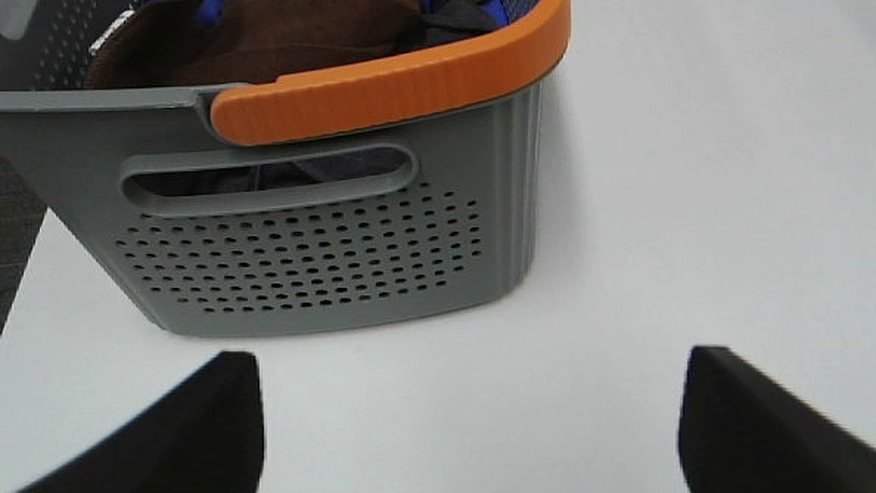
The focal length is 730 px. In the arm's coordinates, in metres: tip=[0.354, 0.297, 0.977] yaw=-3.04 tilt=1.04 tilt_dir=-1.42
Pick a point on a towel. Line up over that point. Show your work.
Towel: pixel (317, 12)
Spot straight below the gripper: below the picture
Error right in the picture ≈ -0.091 m
Error up in the picture ≈ 0.288 m
Picture right, in the arm's axes = (cos(yaw), sin(yaw)) = (cos(-3.04), sin(-3.04)) = (-0.995, -0.101)
Picture up, in the arm's axes = (-sin(yaw), cos(yaw)) = (0.101, -0.995)
Move = error right × picture right + error up × picture up = -0.091 × (-0.995, -0.101) + 0.288 × (0.101, -0.995) = (0.120, -0.277) m
Target = tip + move = (0.354, 0.297) + (0.120, -0.277) = (0.474, 0.020) m
Length of the move = √(0.120² + (-0.277)²) = 0.302 m
Lined up to begin with (within 0.02 m)? 0.302 ≥ 0.02, so no
